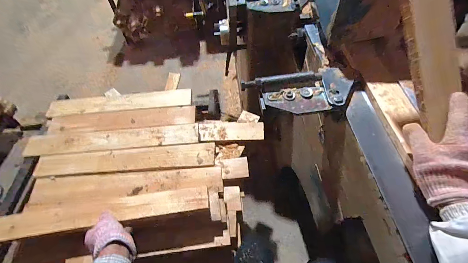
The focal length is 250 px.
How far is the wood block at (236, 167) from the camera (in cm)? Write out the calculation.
Opposite edges: (221, 170), (248, 166)
True size ~ 8.7 cm
Apparent size = sqrt((248 - 221)**2 + (170 - 166)**2) = 27 px
Depth = focal length * true size / apparent size = 250 * 8.7 / 27 = 80.6 cm
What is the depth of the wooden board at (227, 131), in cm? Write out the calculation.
Opposite edges: (198, 131), (263, 130)
True size ~ 23.0 cm
Apparent size = sqrt((263 - 198)**2 + (131 - 130)**2) = 65 px
Depth = focal length * true size / apparent size = 250 * 23.0 / 65 = 88.5 cm
